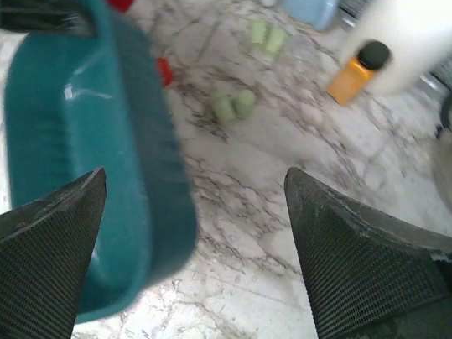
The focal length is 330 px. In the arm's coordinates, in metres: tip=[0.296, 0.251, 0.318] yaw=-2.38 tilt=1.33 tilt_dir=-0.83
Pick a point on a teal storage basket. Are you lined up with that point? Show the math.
Teal storage basket: at (85, 108)
Where the gripper would land if lowered straight down: (182, 216)
Error right in the image ≈ -0.098 m
Error up in the image ≈ 0.122 m
Image right, in the arm's axes = (cos(yaw), sin(yaw)) = (cos(-2.38), sin(-2.38)) = (-0.724, -0.690)
Image up, in the arm's axes = (-sin(yaw), cos(yaw)) = (0.690, -0.724)
Move = error right · image right + error up · image up = -0.098 · (-0.724, -0.690) + 0.122 · (0.690, -0.724) = (0.155, -0.021) m
Target = tip + move = (0.296, 0.251) + (0.155, -0.021) = (0.451, 0.230) m
Distance to move = √(0.155² + (-0.021)²) = 0.156 m
Lined up (within 0.02 m)? 0.156 ≥ 0.02, so no
